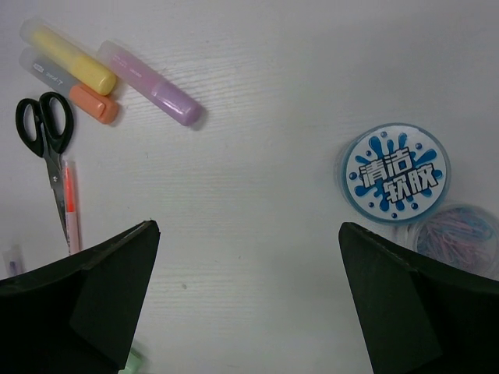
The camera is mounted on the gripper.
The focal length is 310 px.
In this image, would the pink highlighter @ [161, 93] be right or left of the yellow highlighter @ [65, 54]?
right
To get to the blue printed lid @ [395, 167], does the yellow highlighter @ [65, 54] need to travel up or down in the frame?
down
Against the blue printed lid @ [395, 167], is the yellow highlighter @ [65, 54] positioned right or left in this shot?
left
